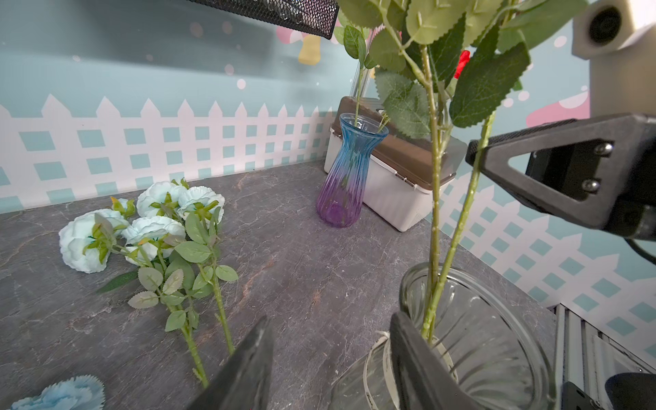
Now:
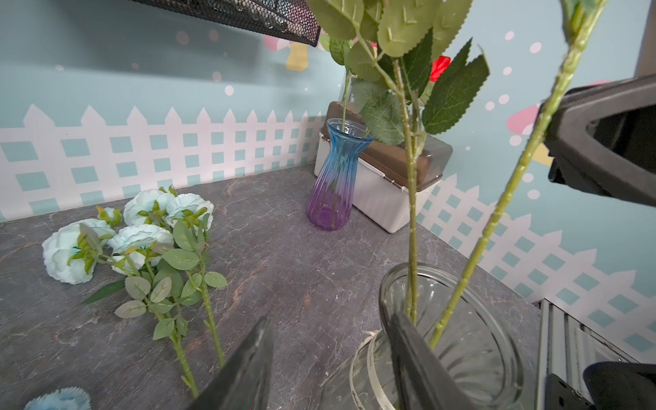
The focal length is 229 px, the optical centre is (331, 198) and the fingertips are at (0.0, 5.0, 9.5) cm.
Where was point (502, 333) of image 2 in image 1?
[530, 340]
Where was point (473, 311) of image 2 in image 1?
[497, 316]
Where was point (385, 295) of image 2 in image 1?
[405, 295]
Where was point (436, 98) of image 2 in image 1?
[466, 90]
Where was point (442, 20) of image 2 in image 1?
[475, 4]
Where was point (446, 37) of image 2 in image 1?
[479, 23]
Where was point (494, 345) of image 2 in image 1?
[520, 353]
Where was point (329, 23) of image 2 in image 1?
[353, 10]
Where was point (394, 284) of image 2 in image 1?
[414, 284]
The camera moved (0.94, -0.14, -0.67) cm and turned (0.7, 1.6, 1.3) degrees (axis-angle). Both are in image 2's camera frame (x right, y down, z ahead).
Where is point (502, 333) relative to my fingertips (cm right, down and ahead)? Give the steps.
Match in image 1: (530, 340)
Lens distortion: small
Corrected for the turn = (530, 340) rotated by (-0.7, -1.6, -1.3) degrees = (524, 336)
Shift in x = 524 - 502 = 22 px
Pixels from centre = 524 - 331 = 193 px
Depth = (focal length × move right - pixels from centre × move ahead) / shift = (229 × 0.94 - 193 × (-0.67)) / 22 = (215.26 - (-129.31)) / 22 = 344.57 / 22 = 15.7 cm
Right of the camera ≈ 11.8 cm
Down from the camera ≈ 8.7 cm
From the fingertips = (right, down, depth) - fingertips = (11.8, 8.7, 15.7) - (0.0, 5.0, 9.5) = (11.8, 3.7, 6.2) cm
Is that point where the fingertips would close? no
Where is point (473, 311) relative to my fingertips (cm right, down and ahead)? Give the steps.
Match in image 1: (497, 316)
Lens distortion: small
Corrected for the turn = (497, 316) rotated by (-0.7, -1.6, -1.3) degrees = (491, 314)
Shift in x = 491 - 473 = 18 px
Pixels from centre = 491 - 331 = 160 px
Depth = (focal length × move right - pixels from centre × move ahead) / shift = (229 × 0.94 - 160 × (-0.67)) / 18 = (215.26 - (-107.2)) / 18 = 322.46 / 18 = 17.9 cm
Right of the camera ≈ 11.1 cm
Down from the camera ≈ 8.3 cm
From the fingertips = (right, down, depth) - fingertips = (11.1, 8.3, 17.9) - (0.0, 5.0, 9.5) = (11.1, 3.3, 8.4) cm
Is that point where the fingertips would close? no
